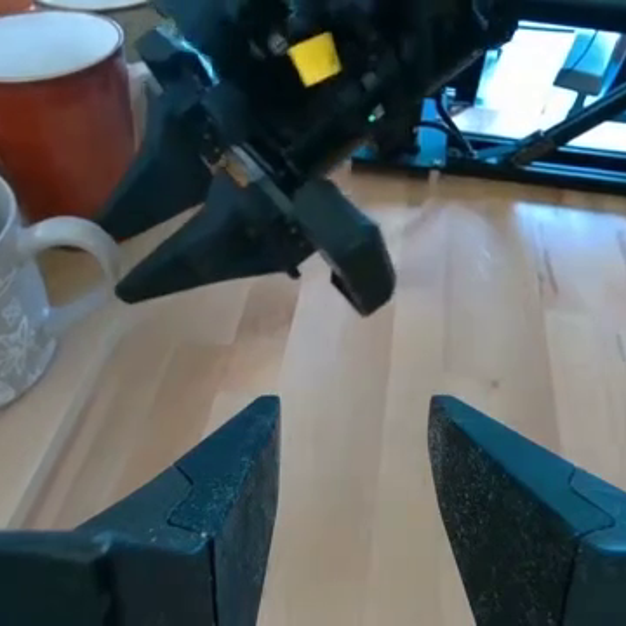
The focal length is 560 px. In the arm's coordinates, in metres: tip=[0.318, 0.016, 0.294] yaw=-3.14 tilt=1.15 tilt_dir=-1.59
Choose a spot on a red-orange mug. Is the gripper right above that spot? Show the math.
Red-orange mug: pixel (53, 96)
Where the gripper would land: below the picture
Gap right in the picture: about -0.132 m
Gap up in the picture: about 0.208 m
Picture right, in the arm's axes = (cos(yaw), sin(yaw)) = (cos(-3.14), sin(-3.14)) = (-1.000, -0.002)
Picture up, in the arm's axes = (-sin(yaw), cos(yaw)) = (0.002, -1.000)
Move = gap right * picture right + gap up * picture up = -0.132 * (-1.000, -0.002) + 0.208 * (0.002, -1.000) = (0.132, -0.208) m
New position = tip + move = (0.318, 0.016) + (0.132, -0.208) = (0.450, -0.192) m
Distance to move = sqrt(0.132^2 + (-0.208)^2) = 0.246 m
Lined up (within 0.02 m)? 0.246 >= 0.02, so no
